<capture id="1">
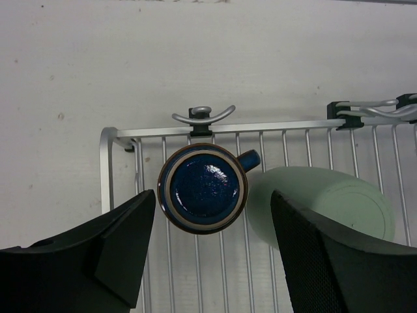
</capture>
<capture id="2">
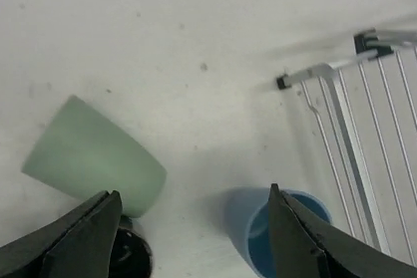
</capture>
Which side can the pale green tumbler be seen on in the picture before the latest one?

right

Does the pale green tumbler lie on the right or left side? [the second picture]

left

